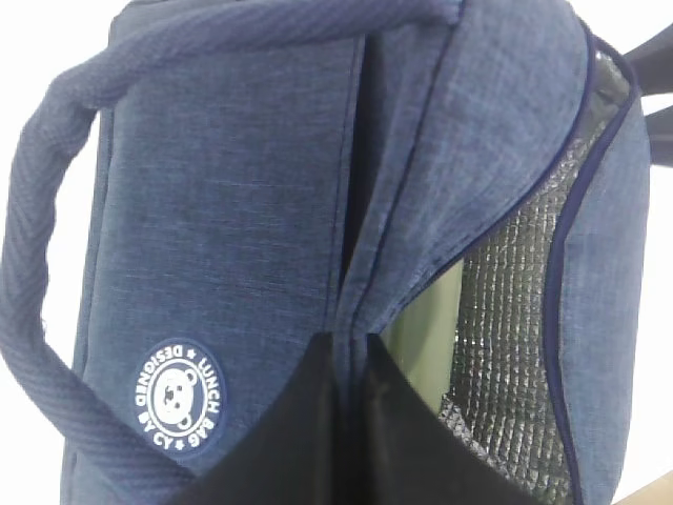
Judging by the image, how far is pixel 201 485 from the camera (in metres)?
0.065

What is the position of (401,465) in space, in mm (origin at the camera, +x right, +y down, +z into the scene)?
(9, 31, 69)

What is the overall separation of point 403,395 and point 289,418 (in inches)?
0.80

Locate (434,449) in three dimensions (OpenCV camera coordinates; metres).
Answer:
(0.014, 0.030, 0.073)

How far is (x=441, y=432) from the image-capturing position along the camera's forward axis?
7.8 cm

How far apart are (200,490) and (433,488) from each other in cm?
2.8

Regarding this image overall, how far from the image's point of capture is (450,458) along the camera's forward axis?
0.234ft

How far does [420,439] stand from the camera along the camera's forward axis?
0.076m

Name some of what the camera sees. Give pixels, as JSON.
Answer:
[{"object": "round white logo", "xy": [177, 396]}, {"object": "lunch bag", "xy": [242, 241]}]

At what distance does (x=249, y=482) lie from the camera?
65mm

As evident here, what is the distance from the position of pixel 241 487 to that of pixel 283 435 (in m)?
0.014

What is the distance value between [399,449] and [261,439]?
2.0 cm

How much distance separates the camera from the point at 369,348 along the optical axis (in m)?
0.106

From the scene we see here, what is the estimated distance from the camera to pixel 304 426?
8.0cm

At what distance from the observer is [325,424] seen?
8.1cm
